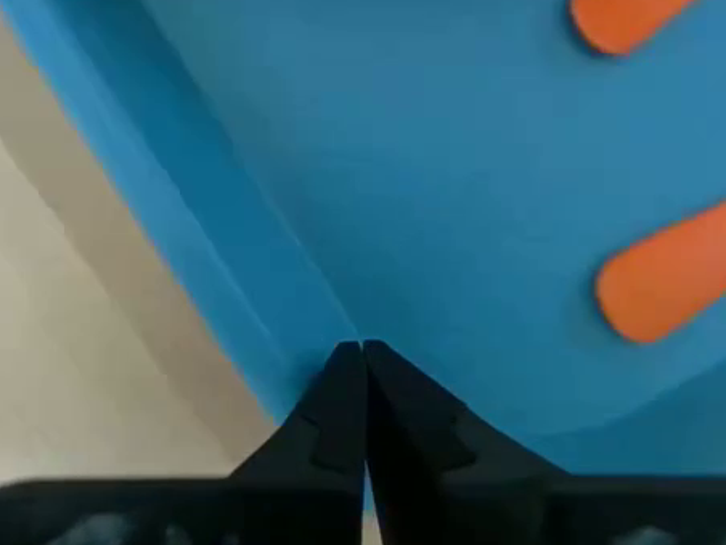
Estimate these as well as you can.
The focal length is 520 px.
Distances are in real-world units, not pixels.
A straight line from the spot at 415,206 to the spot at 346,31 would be 4.1 centimeters long.
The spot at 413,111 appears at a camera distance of 11.7 centimeters.
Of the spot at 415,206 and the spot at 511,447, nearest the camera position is the spot at 511,447.
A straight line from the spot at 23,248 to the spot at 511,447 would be 12.0 centimeters long.
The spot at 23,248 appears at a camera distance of 12.1 centimeters.
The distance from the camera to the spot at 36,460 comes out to 12.8 centimeters.
